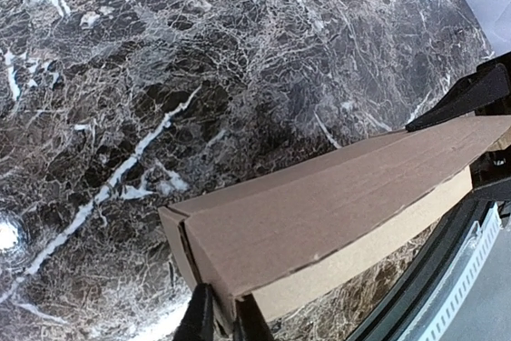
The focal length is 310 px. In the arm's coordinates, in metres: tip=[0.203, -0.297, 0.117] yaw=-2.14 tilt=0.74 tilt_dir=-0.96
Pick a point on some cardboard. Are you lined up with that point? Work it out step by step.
Cardboard: at (282, 237)
Spot straight below the gripper: (226, 295)
Gap right in the picture ≈ 0.020 m
Gap up in the picture ≈ 0.019 m
Picture right, in the arm's axes = (cos(yaw), sin(yaw)) = (cos(-2.14), sin(-2.14)) = (-0.539, -0.842)
Picture up, in the arm's axes = (-sin(yaw), cos(yaw)) = (0.842, -0.539)
Move = gap right · picture right + gap up · picture up = 0.020 · (-0.539, -0.842) + 0.019 · (0.842, -0.539) = (0.005, -0.027) m
Target = tip + move = (0.203, -0.297) + (0.005, -0.027) = (0.208, -0.324) m
Distance to move = √(0.005² + (-0.027)²) = 0.027 m
Lined up (within 0.02 m)? 0.027 ≥ 0.02, so no
